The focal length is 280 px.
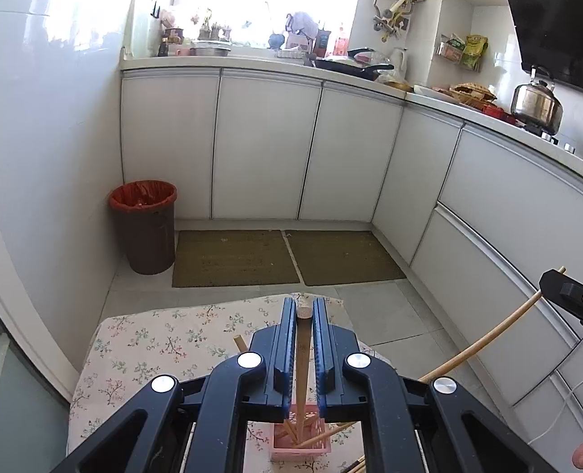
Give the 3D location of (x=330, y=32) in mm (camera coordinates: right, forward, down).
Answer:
(216, 1318, -1214)

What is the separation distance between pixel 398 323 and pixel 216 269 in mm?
738

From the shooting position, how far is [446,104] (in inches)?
32.66

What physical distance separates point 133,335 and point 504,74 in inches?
73.93

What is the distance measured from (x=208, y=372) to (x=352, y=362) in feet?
1.493

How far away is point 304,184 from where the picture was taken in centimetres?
124.2

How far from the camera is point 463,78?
1.252m

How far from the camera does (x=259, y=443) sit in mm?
346

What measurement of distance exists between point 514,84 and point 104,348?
1890 mm

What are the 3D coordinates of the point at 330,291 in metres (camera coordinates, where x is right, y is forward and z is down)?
(0.152, 1.071, 0.217)

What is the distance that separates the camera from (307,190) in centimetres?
126.1

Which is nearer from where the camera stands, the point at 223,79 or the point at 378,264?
the point at 223,79

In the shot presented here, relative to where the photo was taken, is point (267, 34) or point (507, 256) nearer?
point (507, 256)

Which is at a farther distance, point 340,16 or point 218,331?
point 340,16

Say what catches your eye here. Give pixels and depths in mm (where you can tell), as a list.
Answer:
- wooden chopstick [302,377]
- floral table [162,341]: 475 mm
- pink holder [302,442]: 284 mm
- brown bin [146,226]: 867 mm

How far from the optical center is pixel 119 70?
2.480 ft

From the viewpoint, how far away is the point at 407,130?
3.631 ft

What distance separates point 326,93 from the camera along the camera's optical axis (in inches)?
40.17
